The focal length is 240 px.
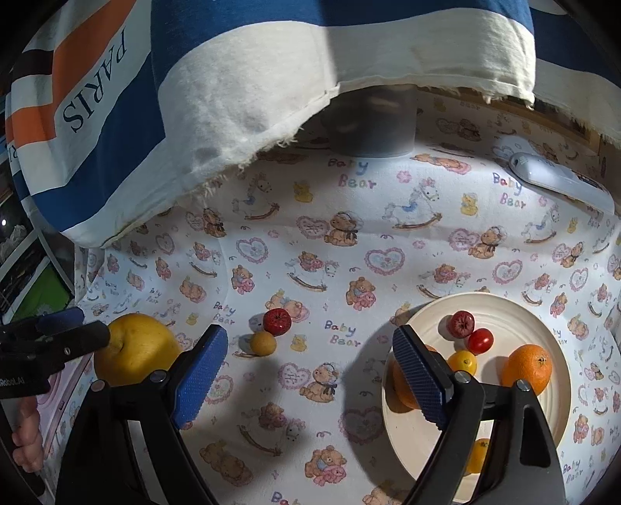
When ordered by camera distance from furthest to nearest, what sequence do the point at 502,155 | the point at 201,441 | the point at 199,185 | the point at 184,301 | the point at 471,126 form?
the point at 184,301 → the point at 471,126 → the point at 502,155 → the point at 201,441 → the point at 199,185

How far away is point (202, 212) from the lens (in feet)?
0.727

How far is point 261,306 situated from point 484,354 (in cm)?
23.4

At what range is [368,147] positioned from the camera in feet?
0.531

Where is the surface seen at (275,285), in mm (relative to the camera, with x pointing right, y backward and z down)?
(-37, -255, 26)

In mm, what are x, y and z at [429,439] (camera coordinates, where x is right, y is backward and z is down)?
(88, -123, 131)

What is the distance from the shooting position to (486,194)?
0.459 feet

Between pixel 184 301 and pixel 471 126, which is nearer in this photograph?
pixel 471 126

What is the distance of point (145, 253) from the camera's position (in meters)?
0.282

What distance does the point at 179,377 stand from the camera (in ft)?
0.223

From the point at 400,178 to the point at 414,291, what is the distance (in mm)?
115

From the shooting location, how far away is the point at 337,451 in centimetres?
13.4

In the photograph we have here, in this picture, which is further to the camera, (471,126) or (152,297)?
(152,297)

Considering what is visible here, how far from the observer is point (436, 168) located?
0.147 metres

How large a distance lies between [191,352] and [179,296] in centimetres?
23.1

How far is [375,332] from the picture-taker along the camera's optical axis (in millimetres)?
213

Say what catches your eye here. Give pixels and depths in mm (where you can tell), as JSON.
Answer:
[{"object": "grey cup", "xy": [372, 124], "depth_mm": 151}, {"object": "cream plate", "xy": [504, 311], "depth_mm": 179}, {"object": "striped blue-and-white cloth", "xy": [232, 97], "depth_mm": 60}, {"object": "white remote", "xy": [559, 183]}, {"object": "small red fruit", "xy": [277, 321], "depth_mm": 213}, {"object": "small tan fruit", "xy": [262, 342], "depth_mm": 198}]

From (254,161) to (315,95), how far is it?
0.115 metres
